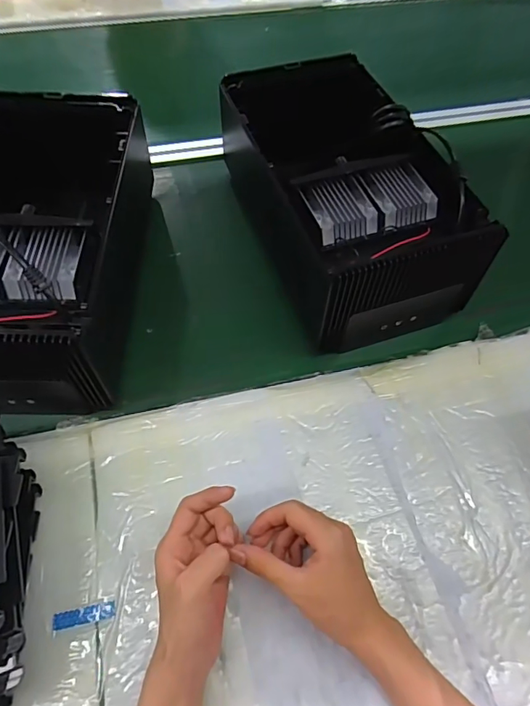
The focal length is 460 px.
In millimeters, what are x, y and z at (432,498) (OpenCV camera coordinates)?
(159, 138, 443)

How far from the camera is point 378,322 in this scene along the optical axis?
50.9 centimetres

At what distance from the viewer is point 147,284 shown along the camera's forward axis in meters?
0.574

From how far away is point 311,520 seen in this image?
368 mm

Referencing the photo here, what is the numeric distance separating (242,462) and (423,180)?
0.372 meters

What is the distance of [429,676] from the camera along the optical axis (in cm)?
33.5

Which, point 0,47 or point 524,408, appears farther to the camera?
point 0,47

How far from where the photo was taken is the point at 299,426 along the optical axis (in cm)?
47.1

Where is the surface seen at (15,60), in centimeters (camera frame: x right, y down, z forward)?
(-57.5, -67.6, 107.1)

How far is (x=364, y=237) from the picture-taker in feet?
1.622

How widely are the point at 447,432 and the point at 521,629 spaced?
0.580 ft

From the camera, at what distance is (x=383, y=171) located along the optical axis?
532 mm

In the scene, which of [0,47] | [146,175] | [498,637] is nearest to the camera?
[498,637]

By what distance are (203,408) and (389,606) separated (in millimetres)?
247

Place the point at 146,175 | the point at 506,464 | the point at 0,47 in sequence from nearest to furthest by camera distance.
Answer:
the point at 506,464
the point at 146,175
the point at 0,47

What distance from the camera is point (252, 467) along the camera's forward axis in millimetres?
451

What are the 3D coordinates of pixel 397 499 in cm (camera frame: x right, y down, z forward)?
(12.6, 13.9, 44.2)

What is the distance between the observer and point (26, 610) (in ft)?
1.264

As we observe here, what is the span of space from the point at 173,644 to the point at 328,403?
257 mm

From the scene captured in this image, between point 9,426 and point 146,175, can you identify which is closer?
point 9,426

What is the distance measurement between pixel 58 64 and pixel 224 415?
1.108 metres

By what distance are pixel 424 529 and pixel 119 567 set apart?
27.6 centimetres
